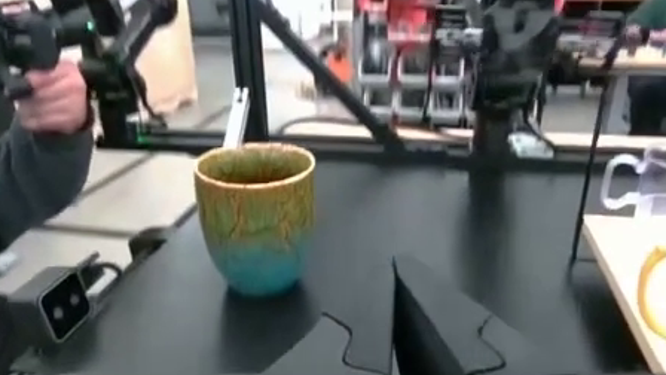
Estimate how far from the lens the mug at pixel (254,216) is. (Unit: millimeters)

About 364 millimeters.

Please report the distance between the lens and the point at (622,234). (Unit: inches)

About 16.1 inches.

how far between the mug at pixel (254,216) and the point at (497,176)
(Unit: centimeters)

About 40.0 centimeters.

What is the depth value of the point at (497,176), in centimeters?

About 64.7 centimeters.

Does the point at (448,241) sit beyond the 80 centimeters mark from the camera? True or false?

False.

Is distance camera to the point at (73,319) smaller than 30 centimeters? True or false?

False.

